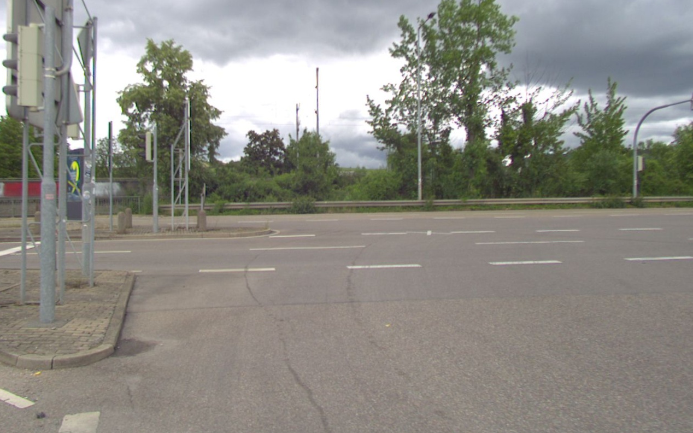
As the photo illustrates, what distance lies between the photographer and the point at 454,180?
1422 inches

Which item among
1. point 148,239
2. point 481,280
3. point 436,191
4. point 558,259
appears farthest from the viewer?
point 436,191

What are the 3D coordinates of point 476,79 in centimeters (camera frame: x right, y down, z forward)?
(797, -836, 3513)

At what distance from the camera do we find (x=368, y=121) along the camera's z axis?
118 ft

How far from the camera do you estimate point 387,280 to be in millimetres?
8940

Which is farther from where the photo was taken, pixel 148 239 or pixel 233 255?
pixel 148 239

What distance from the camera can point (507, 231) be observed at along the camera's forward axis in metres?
17.7

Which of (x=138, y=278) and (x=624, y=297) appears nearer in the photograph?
(x=624, y=297)

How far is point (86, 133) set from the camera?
8.93 metres

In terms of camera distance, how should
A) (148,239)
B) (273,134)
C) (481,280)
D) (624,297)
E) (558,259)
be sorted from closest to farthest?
(624,297)
(481,280)
(558,259)
(148,239)
(273,134)

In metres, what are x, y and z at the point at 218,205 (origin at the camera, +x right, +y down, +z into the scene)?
(-7.23, -0.57, 30.29)

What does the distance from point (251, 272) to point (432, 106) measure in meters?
27.3

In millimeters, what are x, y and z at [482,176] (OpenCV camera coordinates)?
(8810, -2570, 37367)

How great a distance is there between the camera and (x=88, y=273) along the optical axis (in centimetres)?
828

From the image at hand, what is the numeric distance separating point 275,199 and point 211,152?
19.1ft

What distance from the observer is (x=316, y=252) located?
12807 millimetres

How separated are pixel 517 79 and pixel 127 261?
32.6 metres

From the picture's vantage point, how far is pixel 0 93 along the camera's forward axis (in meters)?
6.03

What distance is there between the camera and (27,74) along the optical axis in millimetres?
5645

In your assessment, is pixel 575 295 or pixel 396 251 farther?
pixel 396 251

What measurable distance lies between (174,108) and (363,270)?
25.6 meters

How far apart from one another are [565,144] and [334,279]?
1347 inches

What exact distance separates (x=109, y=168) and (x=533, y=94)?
42.8 m
